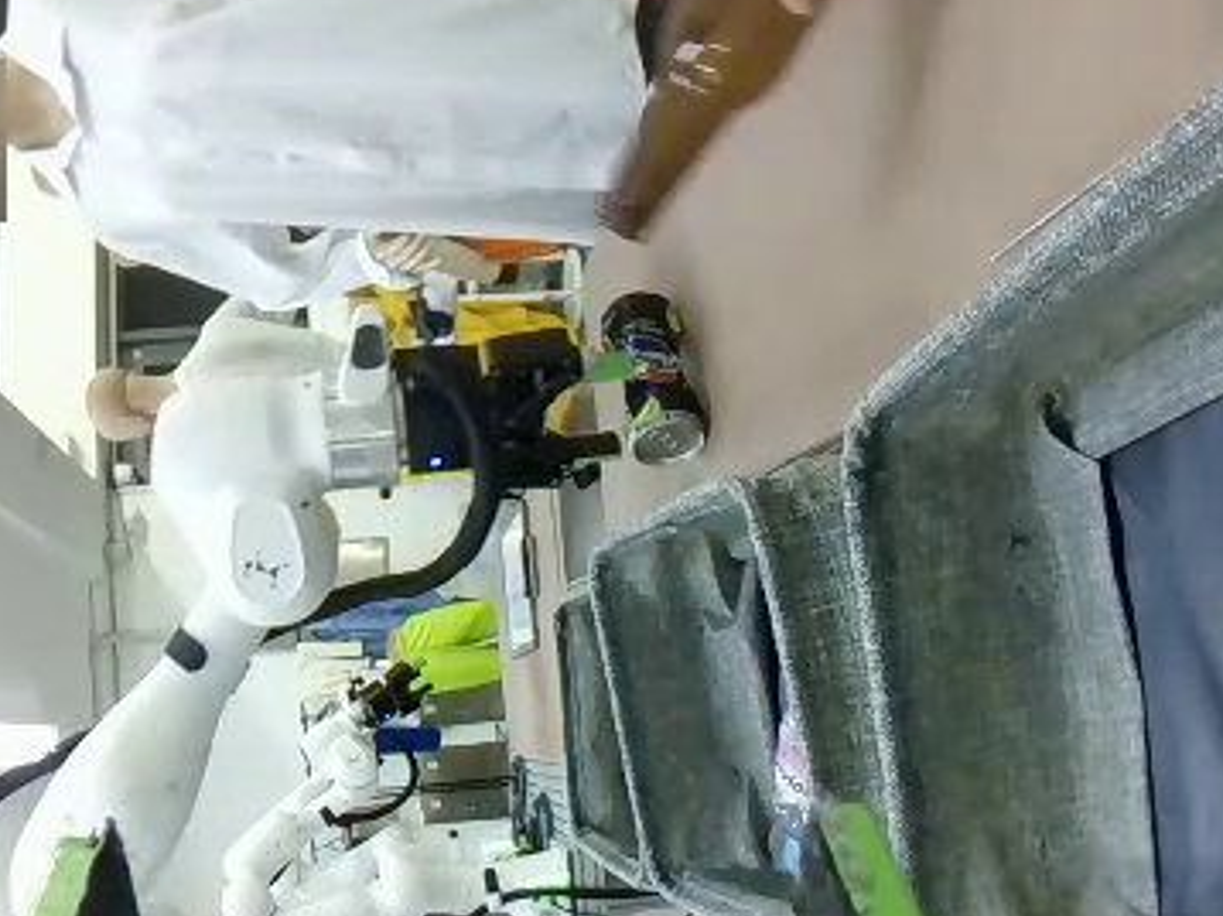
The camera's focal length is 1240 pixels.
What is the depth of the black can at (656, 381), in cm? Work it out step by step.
True size ≈ 12.5 cm
Endpoints: (636, 296), (674, 459)
Size in pixels = √((674 − 636)² + (459 − 296)²) = 167 px
Distance from the camera = focal length × true size / size in pixels = 1240 × 12.5 / 167 = 92.8 cm
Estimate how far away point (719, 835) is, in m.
0.75
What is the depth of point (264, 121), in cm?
122.7
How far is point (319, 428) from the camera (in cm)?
84.6
